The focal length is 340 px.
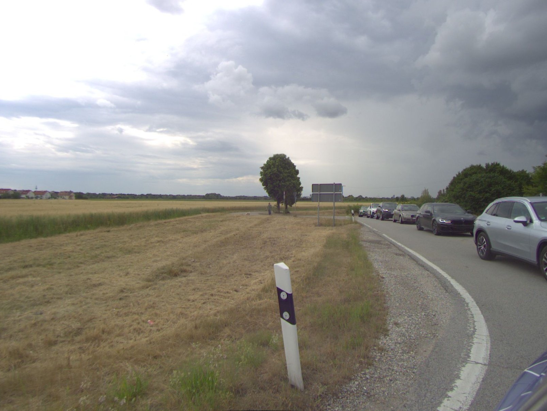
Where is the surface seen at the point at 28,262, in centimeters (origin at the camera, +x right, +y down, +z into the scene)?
(-613, 137, 831)

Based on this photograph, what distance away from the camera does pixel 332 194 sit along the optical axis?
2397cm

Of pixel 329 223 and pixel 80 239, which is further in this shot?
pixel 329 223

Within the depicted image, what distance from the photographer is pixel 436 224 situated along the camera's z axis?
53.1 ft

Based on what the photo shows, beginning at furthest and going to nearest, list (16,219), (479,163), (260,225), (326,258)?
(479,163) → (260,225) → (16,219) → (326,258)

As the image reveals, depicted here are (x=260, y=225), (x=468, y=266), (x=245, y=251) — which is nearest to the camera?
(x=468, y=266)

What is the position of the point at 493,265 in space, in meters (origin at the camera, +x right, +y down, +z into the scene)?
(5.16, 1.36, 8.16)

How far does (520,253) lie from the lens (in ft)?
25.0

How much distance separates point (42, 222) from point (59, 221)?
46.6 inches

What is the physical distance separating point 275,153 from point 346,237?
35.2 metres

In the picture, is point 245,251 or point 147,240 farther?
point 147,240

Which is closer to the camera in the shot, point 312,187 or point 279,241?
point 279,241

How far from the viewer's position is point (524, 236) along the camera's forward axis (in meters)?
7.39

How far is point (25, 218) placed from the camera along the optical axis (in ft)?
49.9

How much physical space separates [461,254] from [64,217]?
1802 centimetres

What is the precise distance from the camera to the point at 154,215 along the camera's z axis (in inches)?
1116

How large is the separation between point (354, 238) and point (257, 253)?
4.57m

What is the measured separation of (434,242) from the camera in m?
12.8

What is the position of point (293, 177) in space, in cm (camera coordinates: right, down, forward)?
(283, -389, 4866)

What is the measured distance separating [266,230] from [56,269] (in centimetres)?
1270

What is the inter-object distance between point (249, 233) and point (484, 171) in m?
50.6

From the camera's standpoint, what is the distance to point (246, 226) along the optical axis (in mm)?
21751

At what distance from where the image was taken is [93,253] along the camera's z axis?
997 cm
